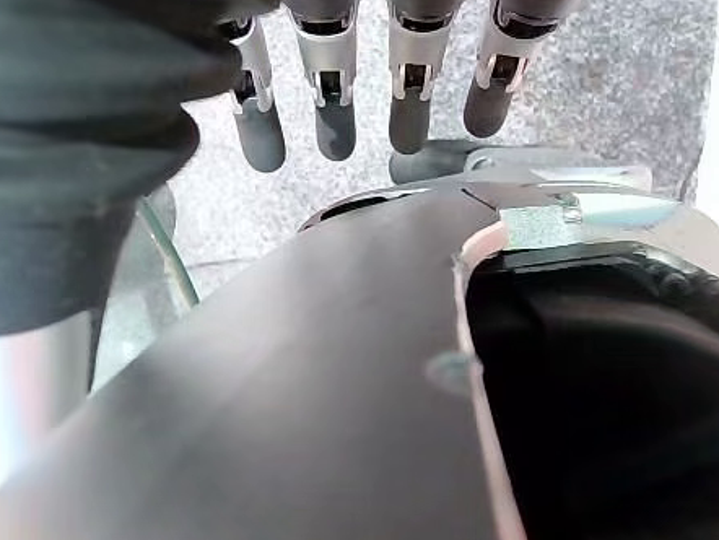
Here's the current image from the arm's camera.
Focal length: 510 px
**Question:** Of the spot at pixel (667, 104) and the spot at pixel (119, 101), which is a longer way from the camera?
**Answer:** the spot at pixel (667, 104)

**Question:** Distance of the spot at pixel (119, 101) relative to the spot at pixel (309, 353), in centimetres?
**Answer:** Just about 4 cm.

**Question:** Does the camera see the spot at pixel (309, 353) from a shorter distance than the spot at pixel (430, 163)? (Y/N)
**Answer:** Y

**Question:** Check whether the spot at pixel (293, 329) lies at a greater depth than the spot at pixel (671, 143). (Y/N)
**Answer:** N

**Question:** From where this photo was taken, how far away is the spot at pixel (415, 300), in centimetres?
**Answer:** Looks like 8 cm.

